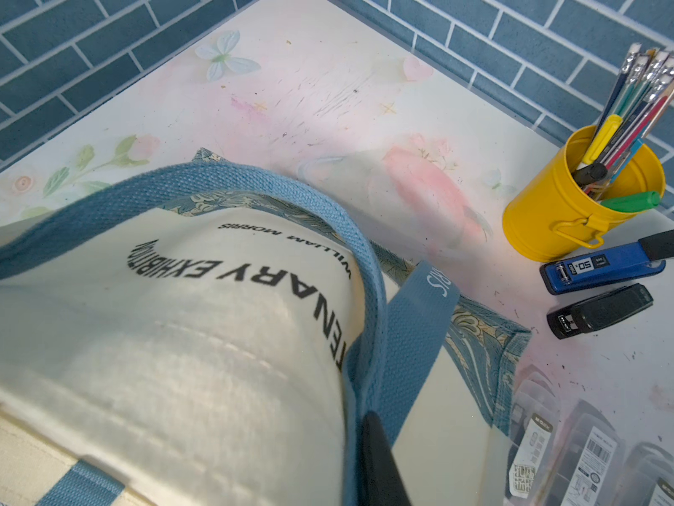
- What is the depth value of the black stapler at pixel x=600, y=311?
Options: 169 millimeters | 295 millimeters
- 295 millimeters
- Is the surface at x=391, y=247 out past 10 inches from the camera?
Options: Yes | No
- Yes
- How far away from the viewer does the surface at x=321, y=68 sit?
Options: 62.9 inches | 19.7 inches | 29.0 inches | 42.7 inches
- 19.7 inches
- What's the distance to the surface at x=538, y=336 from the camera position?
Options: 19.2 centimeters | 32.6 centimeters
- 32.6 centimeters
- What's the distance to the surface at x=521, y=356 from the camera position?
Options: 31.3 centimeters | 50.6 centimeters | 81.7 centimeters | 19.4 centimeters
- 31.3 centimeters
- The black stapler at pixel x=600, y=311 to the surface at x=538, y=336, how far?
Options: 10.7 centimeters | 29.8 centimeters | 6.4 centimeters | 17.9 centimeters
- 6.4 centimeters
